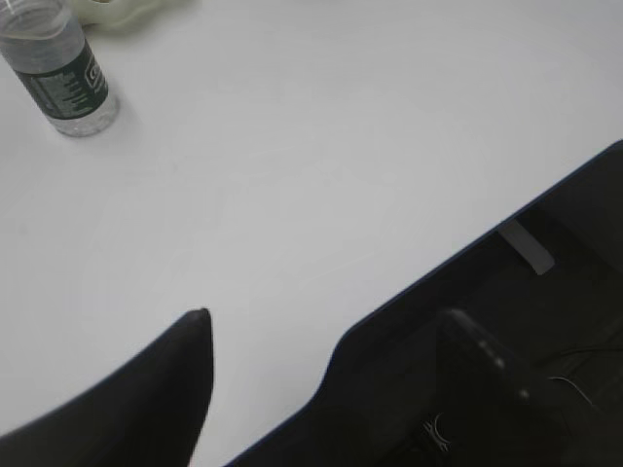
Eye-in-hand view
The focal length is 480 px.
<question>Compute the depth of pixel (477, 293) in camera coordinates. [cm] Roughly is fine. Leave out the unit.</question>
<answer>107</answer>
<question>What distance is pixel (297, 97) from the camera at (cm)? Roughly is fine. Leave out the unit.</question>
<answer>45</answer>
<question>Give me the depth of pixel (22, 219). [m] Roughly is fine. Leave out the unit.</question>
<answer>0.38</answer>
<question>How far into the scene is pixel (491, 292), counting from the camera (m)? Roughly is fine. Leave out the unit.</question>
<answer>1.07</answer>
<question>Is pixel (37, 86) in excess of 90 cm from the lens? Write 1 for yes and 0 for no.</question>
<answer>0</answer>
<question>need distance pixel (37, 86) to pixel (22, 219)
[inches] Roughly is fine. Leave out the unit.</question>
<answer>4</answer>
